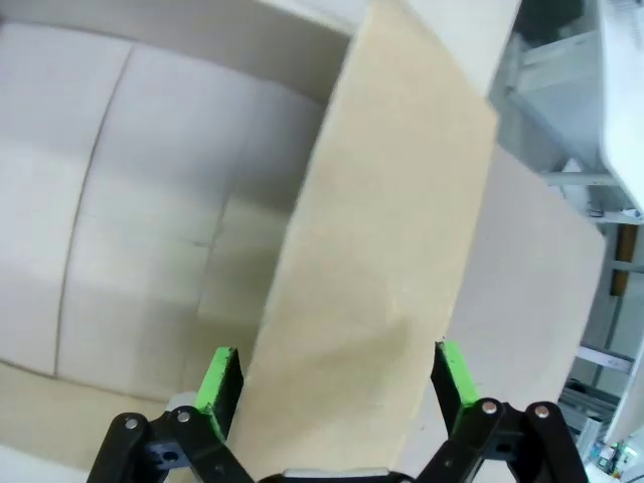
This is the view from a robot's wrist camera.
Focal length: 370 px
**Give me the depth of the spot at pixel (456, 331). [cm] No need to be exact.**
28

**From the spot at pixel (456, 331), how far is the spot at pixel (170, 52), in cm? No need to be exact.**
29

**what is distance of the spot at pixel (448, 448) to the camera
[cm] No need to be exact.**
8

**Which would the camera see as farther away: the spot at pixel (499, 448) or the spot at pixel (201, 64)?**
spot at pixel (201, 64)

**Tell me: the spot at pixel (421, 422) or the spot at pixel (170, 52), which is nearer the camera?**
spot at pixel (170, 52)

